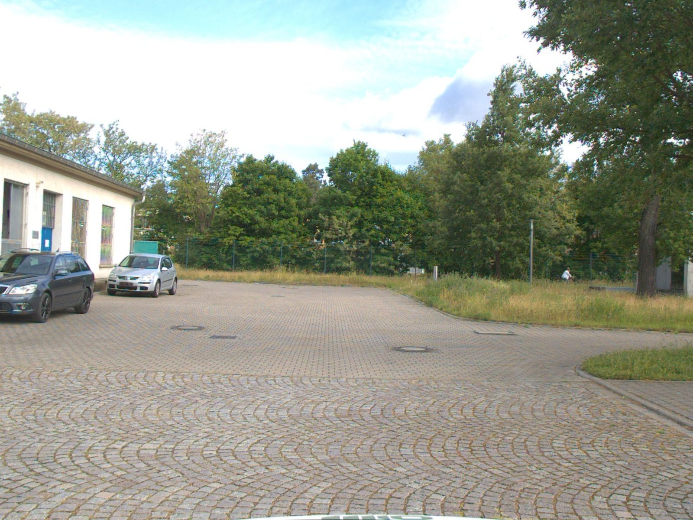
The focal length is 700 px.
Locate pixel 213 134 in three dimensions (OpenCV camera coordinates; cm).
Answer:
(-1132, -1016, 5929)

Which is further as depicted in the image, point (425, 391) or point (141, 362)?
point (141, 362)

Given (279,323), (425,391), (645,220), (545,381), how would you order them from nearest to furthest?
1. (425,391)
2. (545,381)
3. (279,323)
4. (645,220)

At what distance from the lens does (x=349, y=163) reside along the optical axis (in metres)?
59.3

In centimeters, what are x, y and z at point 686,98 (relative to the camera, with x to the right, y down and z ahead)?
(508, -230, 1049)

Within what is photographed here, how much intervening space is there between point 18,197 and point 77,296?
524 centimetres

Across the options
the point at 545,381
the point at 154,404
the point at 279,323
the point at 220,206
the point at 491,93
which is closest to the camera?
the point at 154,404

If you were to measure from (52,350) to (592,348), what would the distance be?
9.56 meters

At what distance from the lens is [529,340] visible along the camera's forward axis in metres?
14.6

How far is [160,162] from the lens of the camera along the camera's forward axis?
60.9 metres

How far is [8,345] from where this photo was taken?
1140 cm

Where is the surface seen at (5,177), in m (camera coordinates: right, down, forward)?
(-9.28, -2.13, 18.95)

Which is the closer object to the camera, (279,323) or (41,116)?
(279,323)

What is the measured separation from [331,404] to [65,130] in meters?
55.1

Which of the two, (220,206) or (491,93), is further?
(220,206)

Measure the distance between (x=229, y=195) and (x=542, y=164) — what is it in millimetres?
26432

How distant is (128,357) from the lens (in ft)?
34.6

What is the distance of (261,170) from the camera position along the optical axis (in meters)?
61.6

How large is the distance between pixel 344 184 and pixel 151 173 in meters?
16.6

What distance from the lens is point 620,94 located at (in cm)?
1073

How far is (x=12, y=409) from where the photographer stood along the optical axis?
263 inches

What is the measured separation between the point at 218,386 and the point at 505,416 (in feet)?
10.9

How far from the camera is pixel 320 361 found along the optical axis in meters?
10.7
